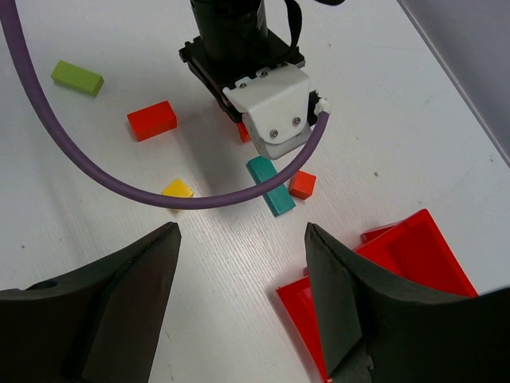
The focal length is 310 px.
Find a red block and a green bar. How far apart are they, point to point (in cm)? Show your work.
Red block: at (151, 121), depth ≈ 35.4 cm
Green bar: at (68, 75), depth ≈ 36.0 cm
Offset across the image ≈ 11.5 cm
Depth offset = 36.0 − 35.4 = 0.6 cm
Distance = √(offset across the image² + depth offset²) = √(11.5² + 0.6²) = 11.5 cm
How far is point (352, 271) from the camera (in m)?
0.09
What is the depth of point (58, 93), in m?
0.36
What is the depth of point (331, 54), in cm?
46.1
